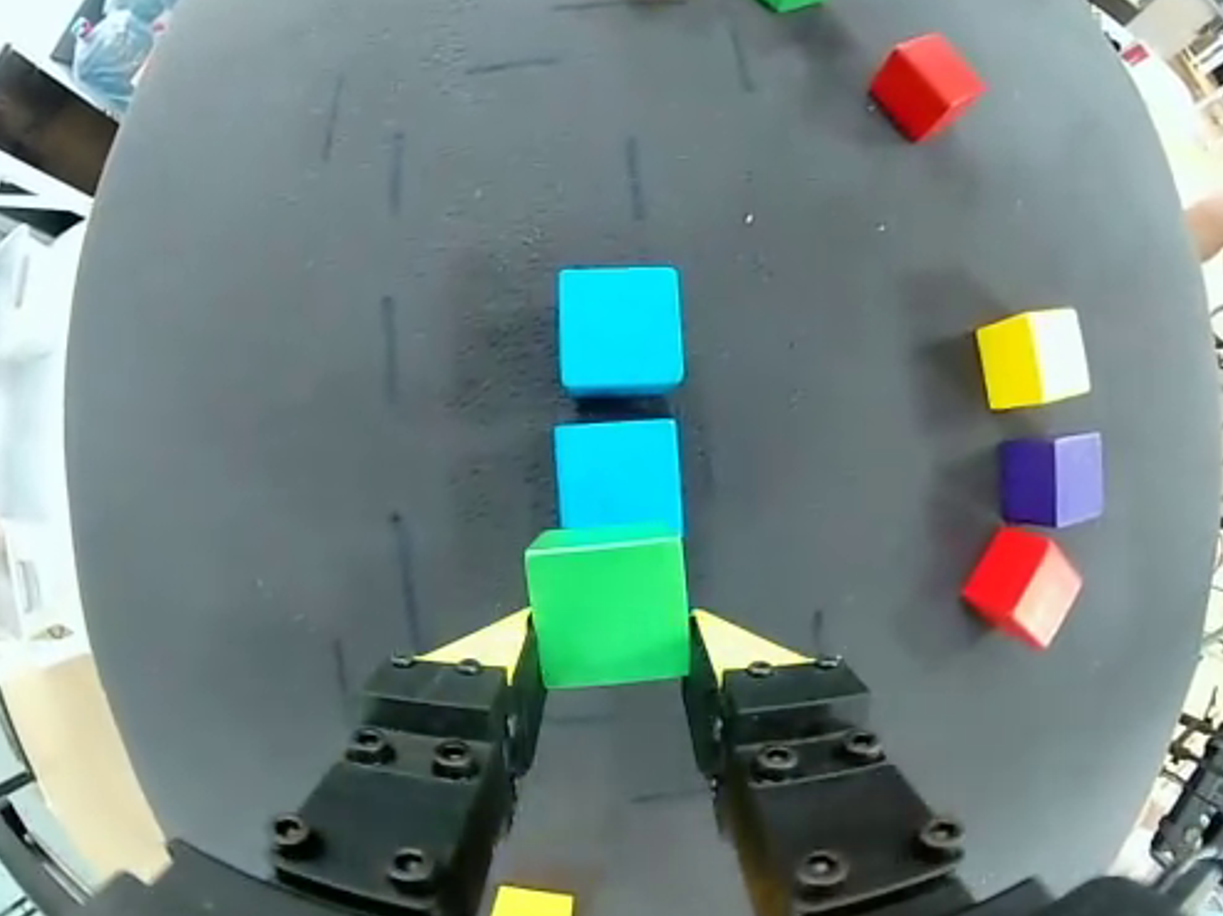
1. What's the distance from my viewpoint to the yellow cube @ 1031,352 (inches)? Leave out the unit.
5.1
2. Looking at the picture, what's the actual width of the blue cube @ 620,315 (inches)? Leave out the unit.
1.2
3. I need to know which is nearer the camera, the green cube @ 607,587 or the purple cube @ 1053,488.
green cube
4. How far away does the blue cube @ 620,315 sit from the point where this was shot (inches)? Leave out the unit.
5.0
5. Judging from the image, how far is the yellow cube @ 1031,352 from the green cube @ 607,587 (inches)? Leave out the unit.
5.9
